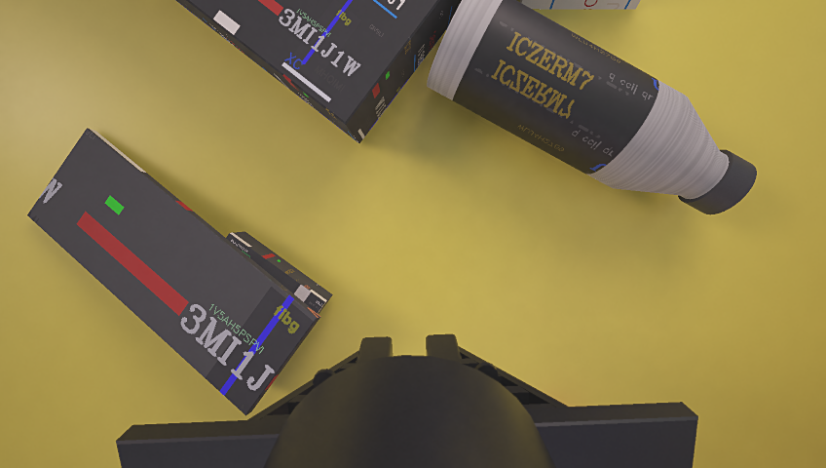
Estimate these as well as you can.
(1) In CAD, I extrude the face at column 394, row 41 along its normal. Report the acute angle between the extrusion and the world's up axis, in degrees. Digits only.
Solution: 0
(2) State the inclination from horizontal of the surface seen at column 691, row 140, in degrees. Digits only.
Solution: 22
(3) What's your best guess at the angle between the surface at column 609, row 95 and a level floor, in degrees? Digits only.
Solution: 3
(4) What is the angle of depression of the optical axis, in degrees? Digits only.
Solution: 87
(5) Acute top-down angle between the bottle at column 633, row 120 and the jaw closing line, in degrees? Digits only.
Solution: 31
